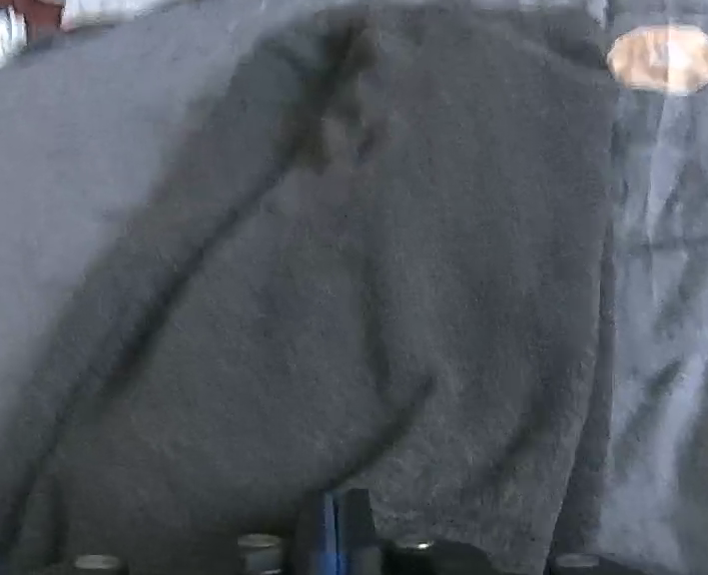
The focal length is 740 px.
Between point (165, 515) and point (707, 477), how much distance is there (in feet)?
0.43

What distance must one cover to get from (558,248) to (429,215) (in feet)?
0.13

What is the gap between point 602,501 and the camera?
6.40 inches

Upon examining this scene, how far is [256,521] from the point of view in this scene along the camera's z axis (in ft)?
0.56

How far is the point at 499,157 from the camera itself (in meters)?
0.23

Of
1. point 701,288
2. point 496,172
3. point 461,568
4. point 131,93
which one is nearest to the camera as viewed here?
point 461,568

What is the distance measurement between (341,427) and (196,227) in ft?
0.36

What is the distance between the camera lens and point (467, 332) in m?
0.19

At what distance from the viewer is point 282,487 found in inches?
6.87

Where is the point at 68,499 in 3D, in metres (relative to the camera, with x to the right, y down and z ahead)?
(-0.076, 0.056, 0.183)

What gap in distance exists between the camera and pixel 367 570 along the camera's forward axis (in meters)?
0.10

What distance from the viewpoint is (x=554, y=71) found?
0.26m

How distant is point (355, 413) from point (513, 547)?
5.4 cm

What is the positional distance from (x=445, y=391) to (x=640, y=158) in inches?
4.93

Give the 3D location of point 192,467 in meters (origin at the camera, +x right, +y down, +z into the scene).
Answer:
(-0.040, 0.045, 0.181)

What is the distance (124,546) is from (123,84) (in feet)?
1.19

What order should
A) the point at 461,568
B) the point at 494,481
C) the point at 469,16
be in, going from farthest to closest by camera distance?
the point at 469,16, the point at 494,481, the point at 461,568

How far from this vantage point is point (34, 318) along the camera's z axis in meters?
0.29

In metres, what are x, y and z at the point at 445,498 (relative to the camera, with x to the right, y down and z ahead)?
(0.021, 0.047, 0.163)

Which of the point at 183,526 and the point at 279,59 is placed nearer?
the point at 183,526

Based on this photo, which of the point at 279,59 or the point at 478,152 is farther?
the point at 279,59

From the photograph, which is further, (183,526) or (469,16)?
(469,16)

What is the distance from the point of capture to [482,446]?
0.559 feet
